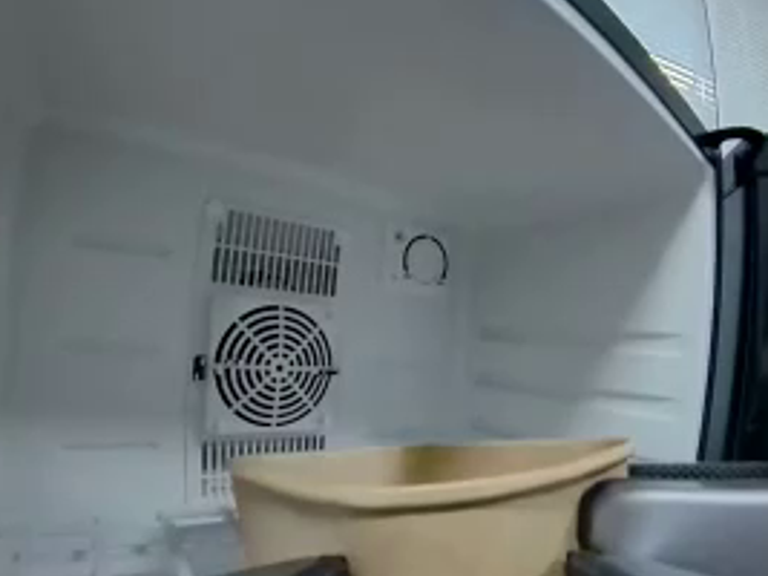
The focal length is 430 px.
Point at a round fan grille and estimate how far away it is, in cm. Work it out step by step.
Pixel: (271, 367)
Edge pixels: (214, 365), (332, 365)
Size in the image = 332 - 214 = 118 px
Actual size ≈ 7.8 cm
Distance = focal length × actual size / size in the image = 430 × 7.8 / 118 = 28.4 cm
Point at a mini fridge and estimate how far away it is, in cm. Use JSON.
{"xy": [90, 122], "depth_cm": 18.7}
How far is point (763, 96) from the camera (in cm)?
88.0
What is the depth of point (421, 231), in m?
0.35
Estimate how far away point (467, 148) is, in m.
0.24
